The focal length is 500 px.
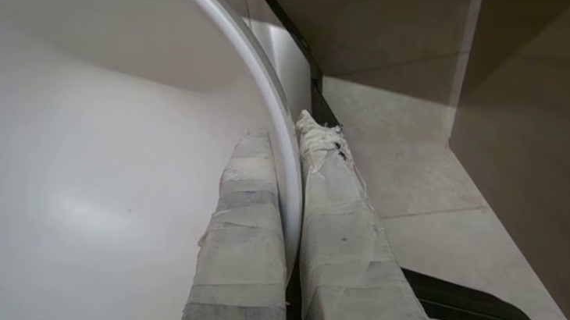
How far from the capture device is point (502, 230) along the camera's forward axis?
1114 millimetres

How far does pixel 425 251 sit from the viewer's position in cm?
116.0

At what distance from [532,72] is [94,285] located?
1.962ft

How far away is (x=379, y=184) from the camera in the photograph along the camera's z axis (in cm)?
113.4

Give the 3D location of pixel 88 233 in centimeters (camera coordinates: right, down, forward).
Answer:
(-6.0, 2.3, 14.8)

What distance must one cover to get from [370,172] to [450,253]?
257 mm

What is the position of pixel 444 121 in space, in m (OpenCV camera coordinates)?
(0.329, -0.080, 1.076)

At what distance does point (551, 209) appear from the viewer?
493mm

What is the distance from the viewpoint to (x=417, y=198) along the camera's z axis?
1132 millimetres

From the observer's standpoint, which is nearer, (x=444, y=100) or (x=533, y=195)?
(x=533, y=195)

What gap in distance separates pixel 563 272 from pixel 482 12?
2.030ft

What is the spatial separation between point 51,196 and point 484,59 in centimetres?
83.7

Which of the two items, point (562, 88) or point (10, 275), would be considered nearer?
point (10, 275)

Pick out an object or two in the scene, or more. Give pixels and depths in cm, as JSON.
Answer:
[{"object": "tiled floor", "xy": [423, 173], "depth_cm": 111.5}, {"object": "white ceramic bowl", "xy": [16, 180], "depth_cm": 14.2}]

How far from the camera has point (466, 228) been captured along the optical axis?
113.0 cm

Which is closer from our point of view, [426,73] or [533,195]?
[533,195]

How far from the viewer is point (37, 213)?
0.473 ft

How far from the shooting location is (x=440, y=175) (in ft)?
3.640
